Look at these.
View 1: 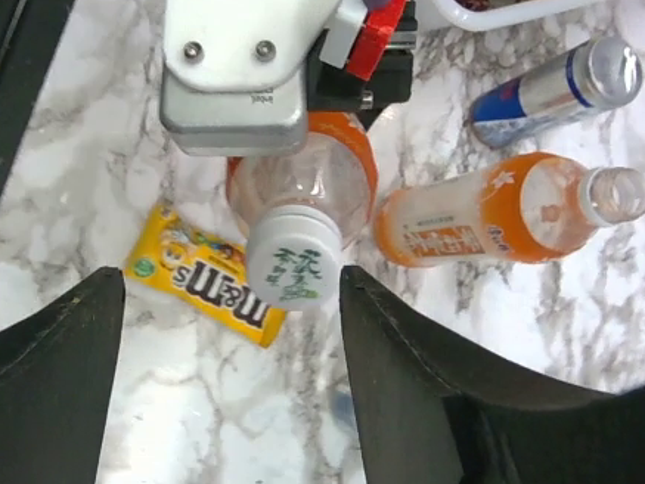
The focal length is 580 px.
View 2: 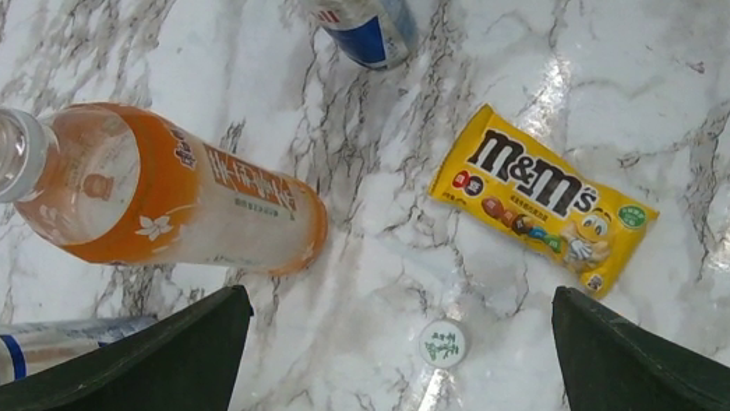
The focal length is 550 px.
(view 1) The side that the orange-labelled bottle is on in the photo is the right.
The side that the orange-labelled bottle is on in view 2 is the left.
